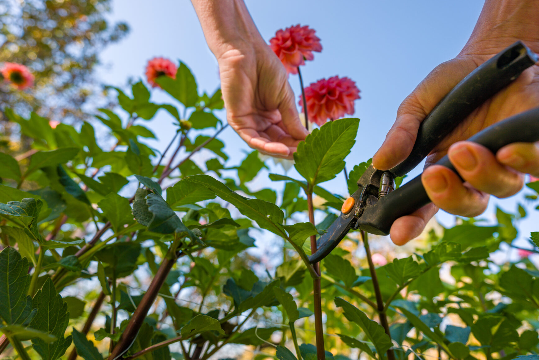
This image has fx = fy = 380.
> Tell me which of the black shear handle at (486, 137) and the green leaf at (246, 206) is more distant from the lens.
The green leaf.
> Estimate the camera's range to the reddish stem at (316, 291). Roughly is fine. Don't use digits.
Two hundred eighty-nine millimetres.
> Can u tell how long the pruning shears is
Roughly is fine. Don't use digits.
Two hundred one millimetres.
